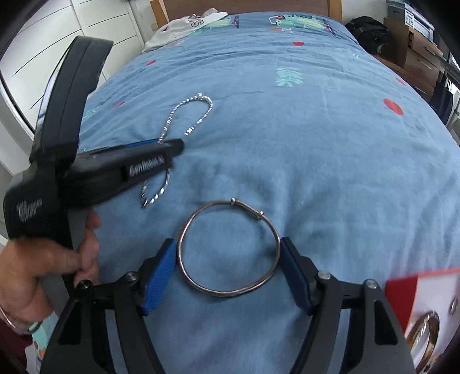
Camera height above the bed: 117 mm
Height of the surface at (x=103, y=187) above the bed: 69 mm
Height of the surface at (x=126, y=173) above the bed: 61 mm
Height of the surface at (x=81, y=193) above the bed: 75 mm
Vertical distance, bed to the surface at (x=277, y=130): 0 mm
